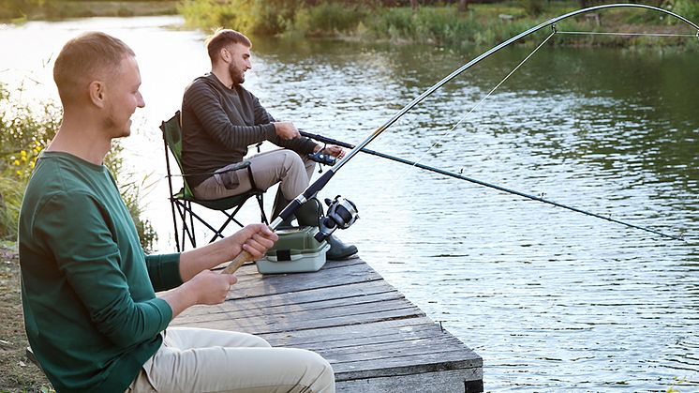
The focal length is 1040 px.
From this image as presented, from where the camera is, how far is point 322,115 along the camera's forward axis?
45.6 ft

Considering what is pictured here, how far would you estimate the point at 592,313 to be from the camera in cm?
585

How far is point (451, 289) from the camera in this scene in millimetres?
6391

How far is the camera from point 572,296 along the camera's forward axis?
6172 millimetres

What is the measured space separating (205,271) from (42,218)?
402 mm

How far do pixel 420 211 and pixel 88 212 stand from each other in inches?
262

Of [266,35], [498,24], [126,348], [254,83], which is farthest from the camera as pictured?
[266,35]

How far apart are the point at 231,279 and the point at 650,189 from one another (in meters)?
7.36

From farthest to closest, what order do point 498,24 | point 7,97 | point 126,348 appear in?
point 498,24 > point 7,97 > point 126,348

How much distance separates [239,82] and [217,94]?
0.17 m

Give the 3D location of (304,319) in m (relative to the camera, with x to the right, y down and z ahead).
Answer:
(-0.16, 0.44, 3.76)

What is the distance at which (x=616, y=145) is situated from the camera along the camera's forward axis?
11.2m

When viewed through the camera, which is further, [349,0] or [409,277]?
[349,0]

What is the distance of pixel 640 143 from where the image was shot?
11.4 meters

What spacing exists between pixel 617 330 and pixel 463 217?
284 cm

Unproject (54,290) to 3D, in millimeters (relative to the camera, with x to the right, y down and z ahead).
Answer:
(-581, 185, 2047)

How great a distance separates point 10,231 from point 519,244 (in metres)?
3.45

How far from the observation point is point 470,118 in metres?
13.8

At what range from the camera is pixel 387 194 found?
30.3 ft

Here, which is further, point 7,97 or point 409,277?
point 7,97

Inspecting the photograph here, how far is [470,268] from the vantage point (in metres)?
6.82

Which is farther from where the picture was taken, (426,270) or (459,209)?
(459,209)

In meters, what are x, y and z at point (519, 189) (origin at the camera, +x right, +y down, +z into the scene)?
(1.49, -0.06, 9.09)
